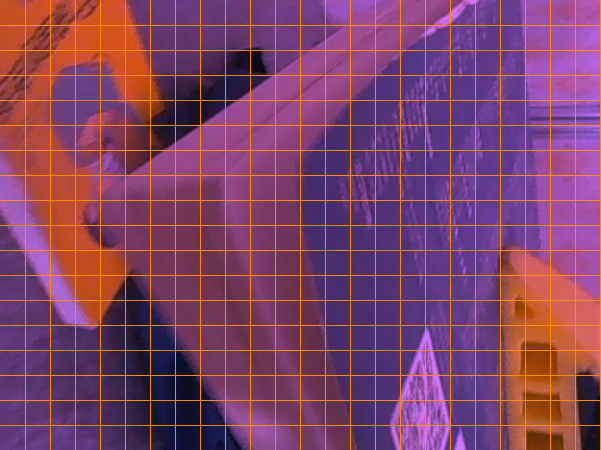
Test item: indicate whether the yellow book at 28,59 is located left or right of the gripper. left
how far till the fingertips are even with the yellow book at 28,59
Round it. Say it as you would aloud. twenty-four centimetres
